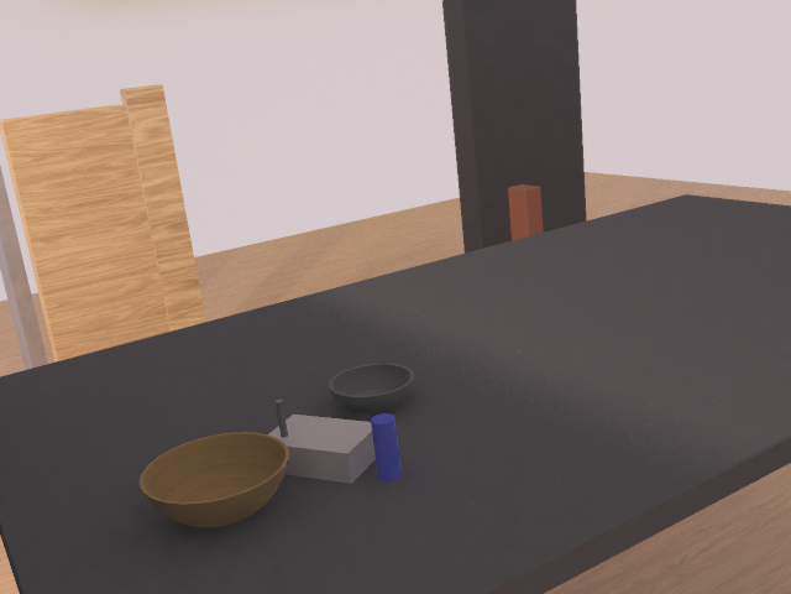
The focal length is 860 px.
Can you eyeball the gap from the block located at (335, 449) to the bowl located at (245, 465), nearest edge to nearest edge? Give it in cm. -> 1.0 cm.
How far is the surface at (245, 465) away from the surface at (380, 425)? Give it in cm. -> 14.3 cm.
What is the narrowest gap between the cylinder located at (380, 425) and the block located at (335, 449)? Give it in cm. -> 1.8 cm.
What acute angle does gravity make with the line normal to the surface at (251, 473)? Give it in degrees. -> 44 degrees.
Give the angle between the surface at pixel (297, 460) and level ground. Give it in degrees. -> 90 degrees.
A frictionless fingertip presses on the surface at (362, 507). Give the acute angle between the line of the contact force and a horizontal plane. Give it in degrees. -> 90 degrees.
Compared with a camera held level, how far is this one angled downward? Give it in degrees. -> 16 degrees.
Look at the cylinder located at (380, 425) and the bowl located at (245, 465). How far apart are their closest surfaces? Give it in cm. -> 7.8 cm.
